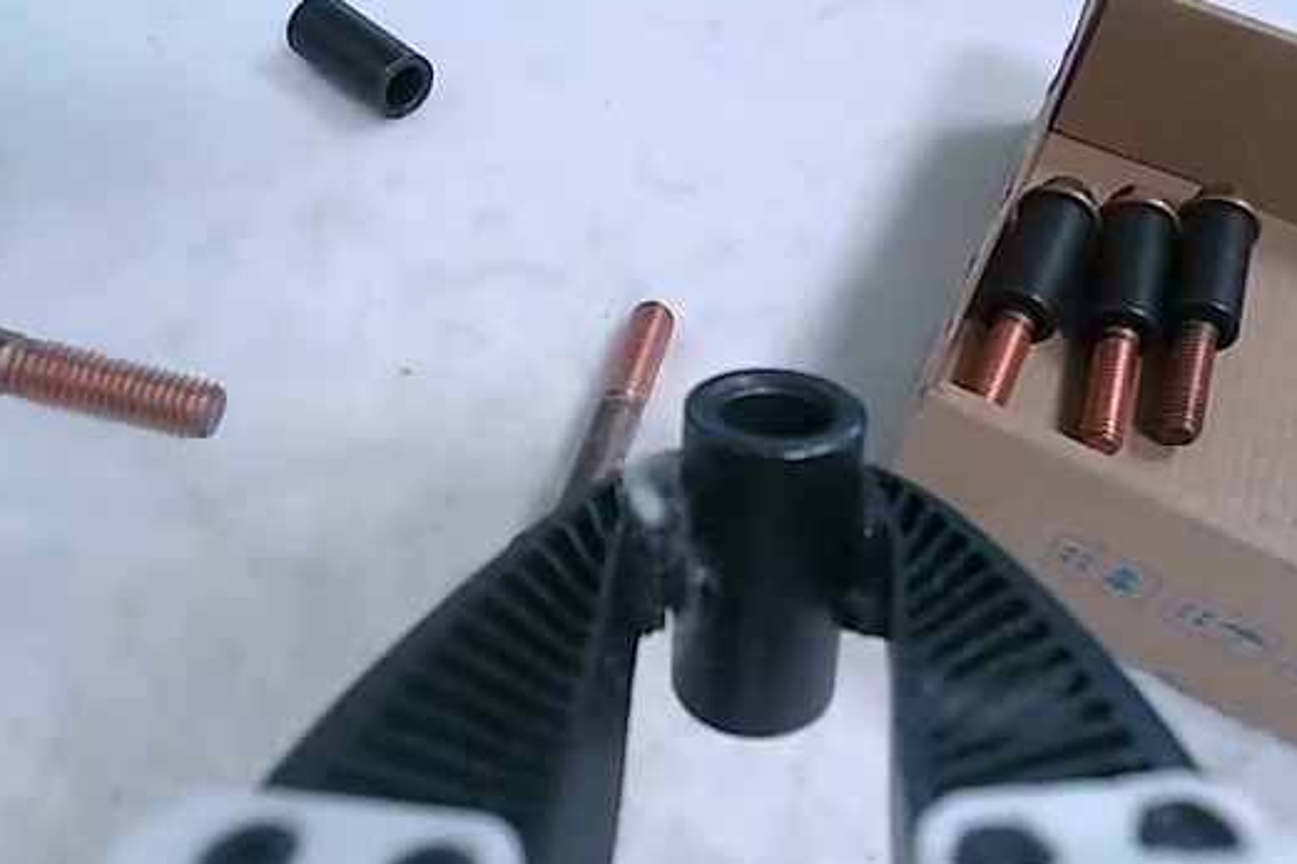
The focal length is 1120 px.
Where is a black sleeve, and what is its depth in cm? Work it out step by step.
Pixel: (765, 571)
Edge pixels: (751, 736), (783, 372)
Span in the image = √((783 − 751)² + (736 − 372)²) = 365 px
Physical span ≈ 4.1 cm
Depth = focal length × physical span ÷ span in the image = 1120 × 4.1 ÷ 365 = 12.6 cm
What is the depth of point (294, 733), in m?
0.186
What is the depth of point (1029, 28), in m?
0.321
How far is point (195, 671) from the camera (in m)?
0.190
